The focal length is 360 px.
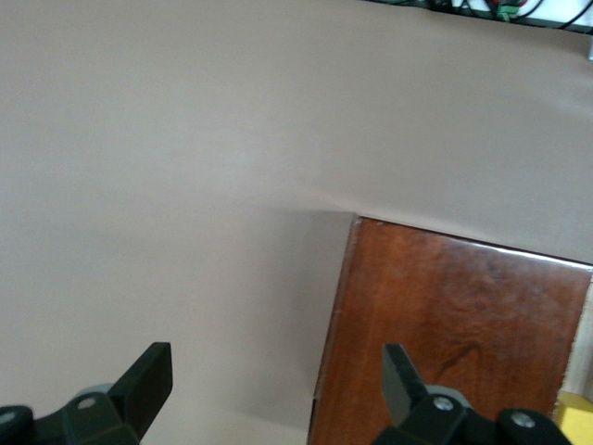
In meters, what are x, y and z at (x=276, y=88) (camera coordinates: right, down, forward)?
(-0.040, -0.239, 0.621)

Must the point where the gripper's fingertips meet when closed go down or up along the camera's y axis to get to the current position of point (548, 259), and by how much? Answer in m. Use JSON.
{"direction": "up", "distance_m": 0.027}

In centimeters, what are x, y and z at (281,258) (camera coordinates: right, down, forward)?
(-3.2, 5.6, 63.6)

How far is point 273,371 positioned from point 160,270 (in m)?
0.28

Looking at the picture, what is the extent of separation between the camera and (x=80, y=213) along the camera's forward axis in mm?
678

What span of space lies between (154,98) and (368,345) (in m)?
0.56

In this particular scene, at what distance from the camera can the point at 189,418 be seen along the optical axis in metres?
0.67

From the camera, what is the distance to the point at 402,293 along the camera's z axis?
0.41m

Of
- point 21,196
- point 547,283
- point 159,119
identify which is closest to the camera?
point 547,283

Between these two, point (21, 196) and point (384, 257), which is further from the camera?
point (21, 196)

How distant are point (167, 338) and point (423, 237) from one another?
512 millimetres

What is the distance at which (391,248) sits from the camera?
1.327 feet

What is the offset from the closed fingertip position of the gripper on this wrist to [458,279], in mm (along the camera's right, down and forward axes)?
(187, -3, 233)

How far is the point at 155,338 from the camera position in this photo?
2.209 ft

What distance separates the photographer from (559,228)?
0.58 meters

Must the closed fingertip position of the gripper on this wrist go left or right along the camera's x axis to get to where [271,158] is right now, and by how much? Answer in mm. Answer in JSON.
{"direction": "left", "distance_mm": 39}

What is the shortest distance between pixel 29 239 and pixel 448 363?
0.77 meters

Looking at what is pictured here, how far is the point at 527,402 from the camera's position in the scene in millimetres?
398

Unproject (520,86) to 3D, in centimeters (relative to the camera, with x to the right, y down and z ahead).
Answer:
(35.6, -22.6, 57.4)

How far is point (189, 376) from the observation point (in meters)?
0.67

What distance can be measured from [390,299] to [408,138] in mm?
310

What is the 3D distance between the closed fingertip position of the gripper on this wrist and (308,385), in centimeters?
52.8

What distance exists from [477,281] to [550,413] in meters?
0.17

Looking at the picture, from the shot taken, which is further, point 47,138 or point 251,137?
point 47,138

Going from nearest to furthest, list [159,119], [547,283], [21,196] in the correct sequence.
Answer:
[547,283]
[159,119]
[21,196]

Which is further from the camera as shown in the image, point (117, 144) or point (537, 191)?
point (117, 144)

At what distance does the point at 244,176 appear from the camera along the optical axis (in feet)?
2.09
